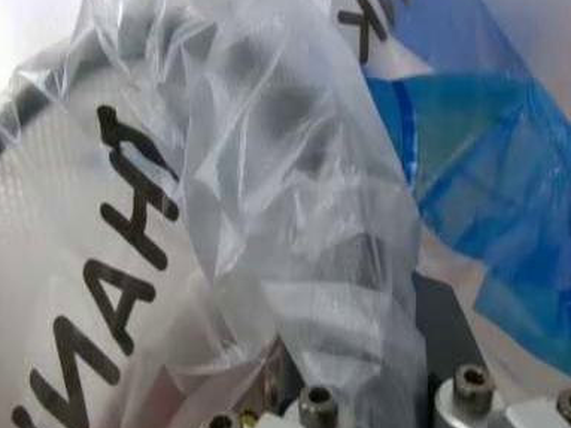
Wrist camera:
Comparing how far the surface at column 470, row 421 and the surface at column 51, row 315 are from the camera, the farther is the surface at column 51, row 315.
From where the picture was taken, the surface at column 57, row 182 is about 176 millimeters away.
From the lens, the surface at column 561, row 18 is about 219 millimeters away.
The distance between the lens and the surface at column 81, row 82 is 164 millimeters.
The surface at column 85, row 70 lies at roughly 163 millimeters from the camera.
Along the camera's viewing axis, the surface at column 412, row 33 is 296 millimeters out.
